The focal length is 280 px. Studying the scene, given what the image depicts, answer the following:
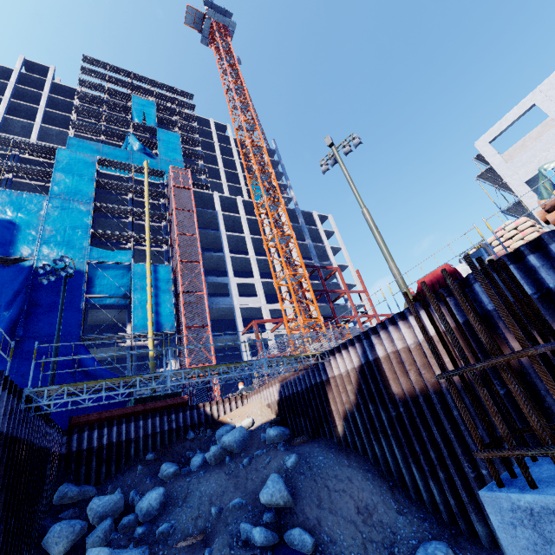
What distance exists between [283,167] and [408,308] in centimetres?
6126

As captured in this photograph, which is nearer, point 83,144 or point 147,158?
point 83,144

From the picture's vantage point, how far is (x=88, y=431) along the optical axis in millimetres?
16844

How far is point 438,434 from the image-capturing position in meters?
9.28

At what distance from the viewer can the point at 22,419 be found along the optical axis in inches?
335

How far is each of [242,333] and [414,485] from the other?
25296mm

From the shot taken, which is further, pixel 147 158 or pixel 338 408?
pixel 147 158

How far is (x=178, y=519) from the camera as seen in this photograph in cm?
1210

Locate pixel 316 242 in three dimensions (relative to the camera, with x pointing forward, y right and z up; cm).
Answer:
(5681, 808, 719)

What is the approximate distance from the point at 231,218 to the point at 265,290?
12951 millimetres

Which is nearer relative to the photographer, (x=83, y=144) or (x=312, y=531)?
(x=312, y=531)

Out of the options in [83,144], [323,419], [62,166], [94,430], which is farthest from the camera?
[83,144]

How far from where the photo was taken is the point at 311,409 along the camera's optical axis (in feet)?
49.9

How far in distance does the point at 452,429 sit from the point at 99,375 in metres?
25.2

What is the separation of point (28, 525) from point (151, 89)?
217 ft

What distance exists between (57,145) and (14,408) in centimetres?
5199

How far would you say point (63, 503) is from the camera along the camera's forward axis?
14.0m

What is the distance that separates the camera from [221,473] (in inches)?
558

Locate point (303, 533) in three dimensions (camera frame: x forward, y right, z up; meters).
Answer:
(9.23, 0.85, -8.53)

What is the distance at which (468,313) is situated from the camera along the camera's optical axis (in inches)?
60.9

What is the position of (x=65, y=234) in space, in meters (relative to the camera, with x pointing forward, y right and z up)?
(28.31, -21.63, 4.38)

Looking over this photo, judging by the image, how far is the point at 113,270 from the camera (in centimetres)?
2911

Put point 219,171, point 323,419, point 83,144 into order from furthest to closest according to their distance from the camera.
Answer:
1. point 219,171
2. point 83,144
3. point 323,419
